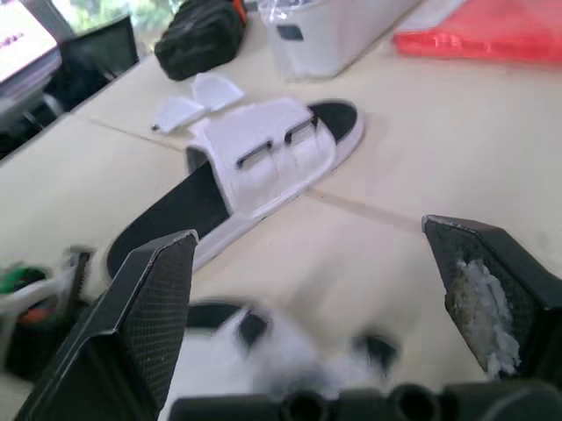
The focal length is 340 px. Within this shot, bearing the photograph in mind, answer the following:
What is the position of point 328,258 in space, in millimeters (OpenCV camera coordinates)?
(31, 31, 232)

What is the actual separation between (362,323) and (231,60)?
0.499 m

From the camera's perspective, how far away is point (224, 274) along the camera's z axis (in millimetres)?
251

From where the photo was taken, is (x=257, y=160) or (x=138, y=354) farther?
(x=257, y=160)

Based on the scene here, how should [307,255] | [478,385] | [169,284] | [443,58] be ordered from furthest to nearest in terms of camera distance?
[443,58] > [307,255] > [169,284] > [478,385]

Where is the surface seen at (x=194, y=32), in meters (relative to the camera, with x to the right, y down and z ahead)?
(-0.138, -0.281, 0.531)

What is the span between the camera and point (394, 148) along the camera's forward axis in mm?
285

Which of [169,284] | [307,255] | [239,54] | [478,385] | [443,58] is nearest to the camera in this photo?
[478,385]

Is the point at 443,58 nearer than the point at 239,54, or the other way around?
the point at 443,58

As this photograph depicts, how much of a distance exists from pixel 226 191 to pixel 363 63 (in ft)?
0.831

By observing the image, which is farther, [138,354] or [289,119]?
[289,119]

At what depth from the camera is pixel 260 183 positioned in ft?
0.902

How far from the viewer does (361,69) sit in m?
0.396

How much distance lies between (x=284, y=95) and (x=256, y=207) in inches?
7.68

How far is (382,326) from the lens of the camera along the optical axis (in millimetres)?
183

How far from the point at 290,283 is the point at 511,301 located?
6.67 inches

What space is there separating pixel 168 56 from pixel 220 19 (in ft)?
0.351

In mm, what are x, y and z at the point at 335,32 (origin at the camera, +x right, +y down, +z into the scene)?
(56, -191, 364)

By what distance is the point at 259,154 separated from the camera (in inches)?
10.39

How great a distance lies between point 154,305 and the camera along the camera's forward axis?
7.1cm

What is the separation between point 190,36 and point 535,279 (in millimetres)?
587

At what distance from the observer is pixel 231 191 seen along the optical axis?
0.267m

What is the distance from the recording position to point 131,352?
0.201 feet
